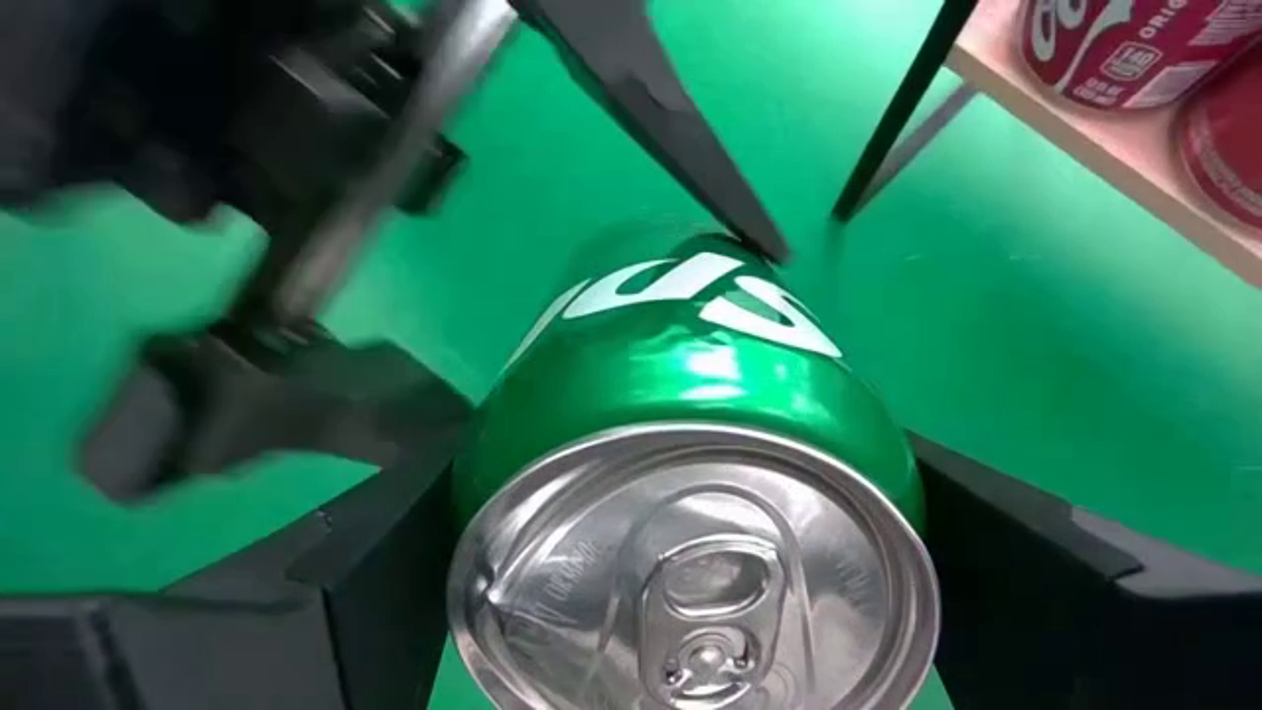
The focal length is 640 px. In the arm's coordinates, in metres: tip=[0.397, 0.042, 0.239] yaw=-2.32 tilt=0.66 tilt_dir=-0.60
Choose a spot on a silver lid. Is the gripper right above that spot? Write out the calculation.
Silver lid: at (695, 570)
Spot straight below the gripper: (690, 459)
Error right in the picture: about 0.002 m
Error up in the picture: about -0.016 m
Picture right, in the arm's axes = (cos(yaw), sin(yaw)) = (cos(-2.32), sin(-2.32)) = (-0.681, -0.732)
Picture up, in the arm's axes = (-sin(yaw), cos(yaw)) = (0.732, -0.681)
Move = error right * picture right + error up * picture up = 0.002 * (-0.681, -0.732) + (-0.016) * (0.732, -0.681) = (-0.013, 0.009) m
New position = tip + move = (0.397, 0.042) + (-0.013, 0.009) = (0.384, 0.051) m
Length of the move = sqrt((-0.013)^2 + 0.009^2) = 0.016 m
Lined up (within 0.02 m)? 0.016 < 0.02, so yes
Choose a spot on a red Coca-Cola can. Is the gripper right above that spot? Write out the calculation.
Red Coca-Cola can: at (1119, 52)
Spot straight below the gripper: (690, 459)
Error right in the picture: about 0.138 m
Error up in the picture: about 0.134 m
Picture right, in the arm's axes = (cos(yaw), sin(yaw)) = (cos(-2.32), sin(-2.32)) = (-0.681, -0.732)
Picture up, in the arm's axes = (-sin(yaw), cos(yaw)) = (0.732, -0.681)
Move = error right * picture right + error up * picture up = 0.138 * (-0.681, -0.732) + 0.134 * (0.732, -0.681) = (0.004, -0.192) m
New position = tip + move = (0.397, 0.042) + (0.004, -0.192) = (0.401, -0.150) m
Length of the move = sqrt(0.004^2 + (-0.192)^2) = 0.192 m
Lined up (within 0.02 m)? 0.192 >= 0.02, so no
